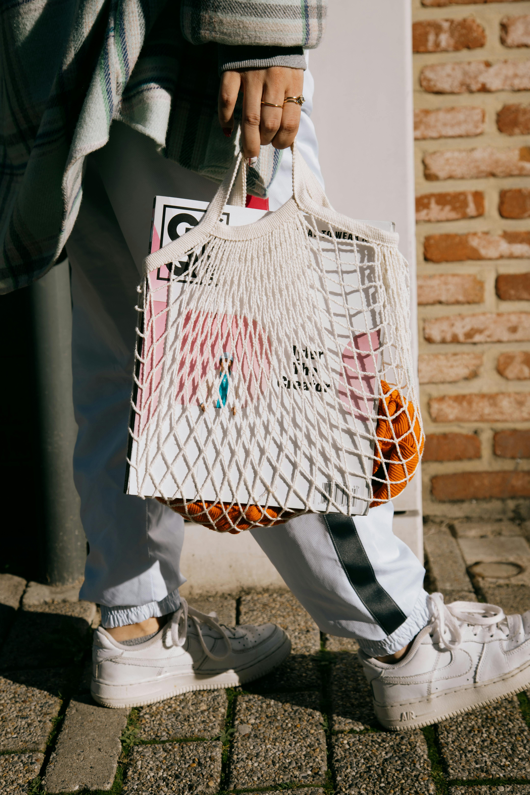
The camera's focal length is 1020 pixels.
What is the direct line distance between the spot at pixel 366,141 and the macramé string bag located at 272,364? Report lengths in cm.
61.6 cm

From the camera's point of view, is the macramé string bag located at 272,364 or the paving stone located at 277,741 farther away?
the paving stone

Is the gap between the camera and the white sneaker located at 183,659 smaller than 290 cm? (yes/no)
yes

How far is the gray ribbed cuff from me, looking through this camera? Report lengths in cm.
102.1 cm

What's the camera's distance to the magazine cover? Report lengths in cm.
105.3 cm

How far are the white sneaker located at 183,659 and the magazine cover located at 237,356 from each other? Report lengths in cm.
51.3 cm

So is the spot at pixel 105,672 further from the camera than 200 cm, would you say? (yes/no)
no

